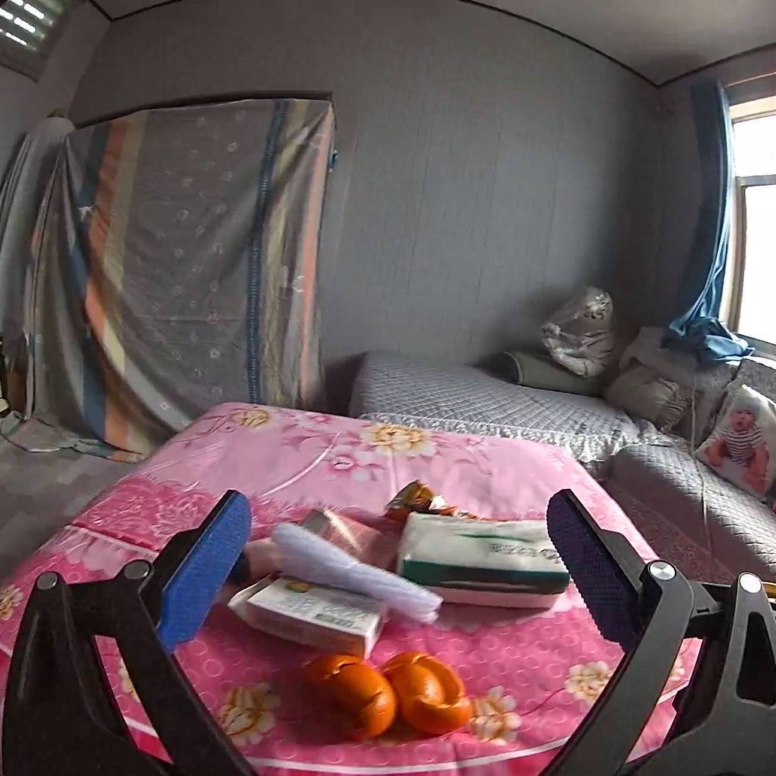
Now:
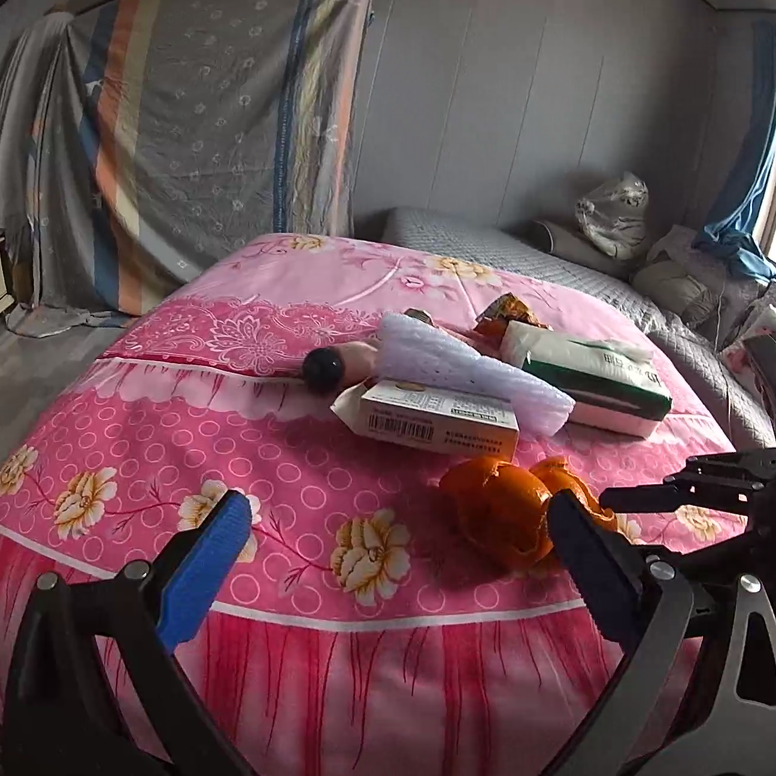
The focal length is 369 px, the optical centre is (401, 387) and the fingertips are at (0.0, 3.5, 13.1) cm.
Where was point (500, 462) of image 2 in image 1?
[347, 661]
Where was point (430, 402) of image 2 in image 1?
[303, 606]
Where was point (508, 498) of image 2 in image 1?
[343, 690]
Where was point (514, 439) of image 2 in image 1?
[366, 639]
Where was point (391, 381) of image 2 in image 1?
[286, 580]
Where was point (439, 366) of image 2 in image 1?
[319, 573]
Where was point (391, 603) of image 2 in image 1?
[256, 747]
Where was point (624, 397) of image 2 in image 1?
[513, 581]
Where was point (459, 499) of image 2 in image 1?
[314, 685]
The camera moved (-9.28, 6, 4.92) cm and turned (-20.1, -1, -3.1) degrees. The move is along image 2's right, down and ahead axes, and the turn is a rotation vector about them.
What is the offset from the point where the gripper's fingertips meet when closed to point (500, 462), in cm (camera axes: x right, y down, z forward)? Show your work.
In image 1: (347, 661)
Lens distortion: too large to triangulate
Depth ≈ 18.8 cm
Right of the camera ≈ 5.2 cm
Down from the camera ≈ 4.0 cm
Offset = (right, down, depth) − fingertips = (5.2, 4.0, 18.8) − (0.0, 3.5, 13.1) = (5.2, 0.5, 5.7) cm
Between the fingers? no
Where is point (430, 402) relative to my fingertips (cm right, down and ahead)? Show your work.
In image 1: (303, 606)
Lens distortion: too large to triangulate
Depth ≈ 22.6 cm
Right of the camera = (x − centre x) × depth / focal length = (430 − 401) × 22.6 / 369 = 1.8 cm
Down from the camera = (y − centre y) × depth / focal length = (402 − 387) × 22.6 / 369 = 0.9 cm
Offset = (right, down, depth) − fingertips = (1.8, 0.9, 22.6) − (0.0, 3.5, 13.1) = (1.8, -2.6, 9.5) cm
Between the fingers? no
